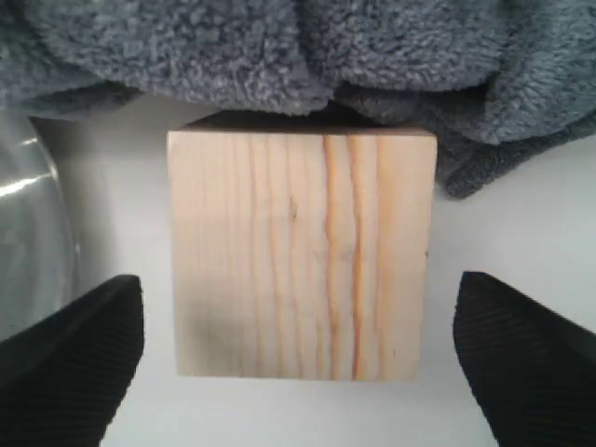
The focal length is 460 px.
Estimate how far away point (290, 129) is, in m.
0.136
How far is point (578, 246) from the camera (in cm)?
21.9
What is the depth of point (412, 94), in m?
0.141
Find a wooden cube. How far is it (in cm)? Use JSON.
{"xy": [303, 256], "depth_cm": 13.9}
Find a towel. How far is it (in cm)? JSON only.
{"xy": [298, 56], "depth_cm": 10.5}
